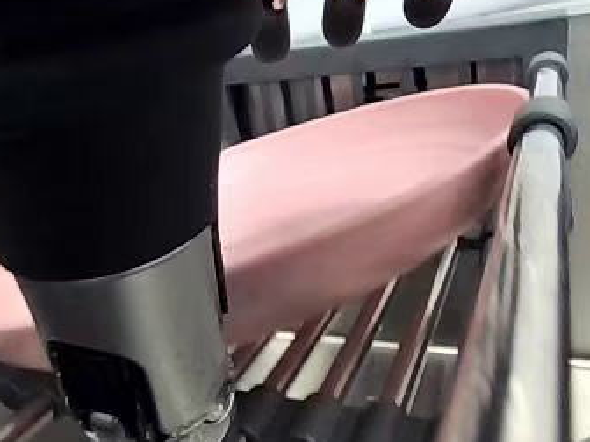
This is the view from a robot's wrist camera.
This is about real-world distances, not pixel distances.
Point column 0, row 156 and point column 132, row 430 sit about 4.6 cm from each other.
From the camera's viewpoint, the closer of point column 229, row 325 and point column 187, row 321 is point column 187, row 321.
From where the picture was taken, point column 206, row 377 is about 8.1 cm away.
Relative to the camera, point column 28, row 223 sits at a depth of 5.6 cm.
Point column 187, row 321 lies at a distance from point column 206, row 377 of about 1.3 cm.
